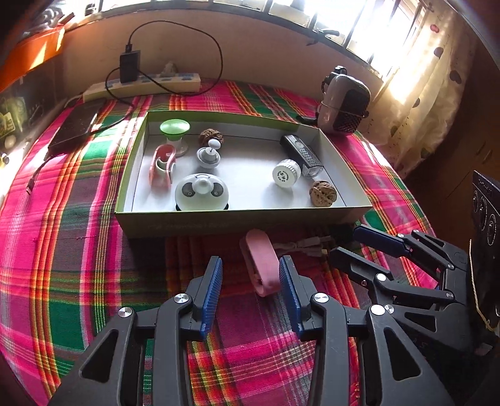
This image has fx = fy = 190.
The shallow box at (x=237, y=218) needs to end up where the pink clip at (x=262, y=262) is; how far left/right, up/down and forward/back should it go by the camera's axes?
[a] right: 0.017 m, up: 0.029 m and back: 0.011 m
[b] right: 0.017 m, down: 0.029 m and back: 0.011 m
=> b
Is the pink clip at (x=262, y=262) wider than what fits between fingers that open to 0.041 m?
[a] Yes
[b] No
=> b
